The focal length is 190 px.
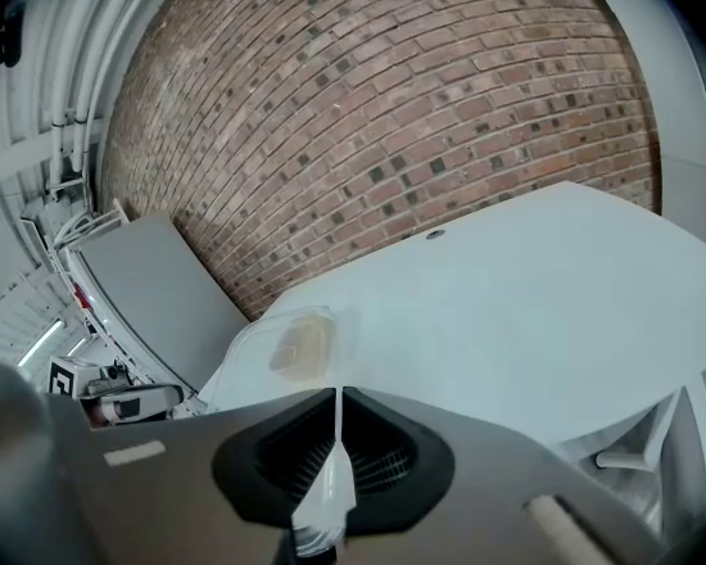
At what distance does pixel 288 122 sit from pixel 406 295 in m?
0.67

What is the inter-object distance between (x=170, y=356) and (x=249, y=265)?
57.7cm

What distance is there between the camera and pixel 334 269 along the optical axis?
792mm

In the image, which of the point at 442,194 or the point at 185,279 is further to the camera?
the point at 185,279

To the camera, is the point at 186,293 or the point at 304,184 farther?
the point at 186,293

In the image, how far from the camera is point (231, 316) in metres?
0.97

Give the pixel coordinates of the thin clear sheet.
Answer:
(301,342)

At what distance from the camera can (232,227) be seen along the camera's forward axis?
816 mm

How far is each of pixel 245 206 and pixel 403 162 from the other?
2.115 ft

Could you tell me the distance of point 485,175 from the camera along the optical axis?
50.3cm

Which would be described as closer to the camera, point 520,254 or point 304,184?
point 520,254

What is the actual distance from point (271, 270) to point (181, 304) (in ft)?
1.59

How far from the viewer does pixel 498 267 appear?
30.3 cm

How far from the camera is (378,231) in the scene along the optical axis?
684mm

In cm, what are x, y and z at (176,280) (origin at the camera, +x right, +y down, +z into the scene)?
(-86.7, -2.2, 75.1)

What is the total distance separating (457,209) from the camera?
0.58m

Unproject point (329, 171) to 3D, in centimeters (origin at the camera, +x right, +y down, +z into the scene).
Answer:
(-7.7, -37.6, 60.9)

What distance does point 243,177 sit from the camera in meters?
0.68
